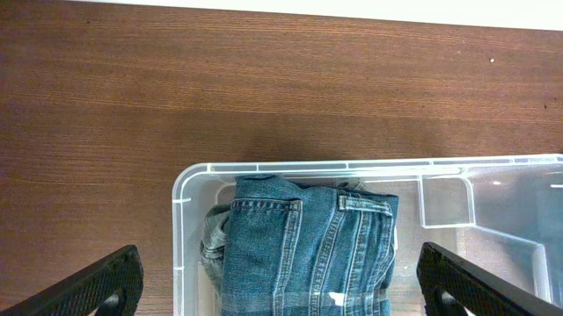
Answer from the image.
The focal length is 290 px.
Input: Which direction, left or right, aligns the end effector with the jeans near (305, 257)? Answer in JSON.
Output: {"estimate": "right"}
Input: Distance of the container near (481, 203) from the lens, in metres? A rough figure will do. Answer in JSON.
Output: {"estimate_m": 0.41}
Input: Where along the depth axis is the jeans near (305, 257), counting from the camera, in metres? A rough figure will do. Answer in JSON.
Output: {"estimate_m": 0.27}
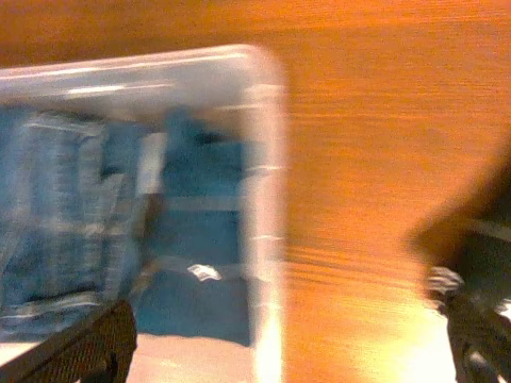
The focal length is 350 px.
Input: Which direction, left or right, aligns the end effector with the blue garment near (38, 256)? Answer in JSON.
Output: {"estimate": "left"}
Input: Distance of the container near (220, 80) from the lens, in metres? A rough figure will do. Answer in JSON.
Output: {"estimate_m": 0.30}
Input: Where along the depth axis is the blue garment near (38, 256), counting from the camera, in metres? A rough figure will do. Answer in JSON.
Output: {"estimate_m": 0.33}
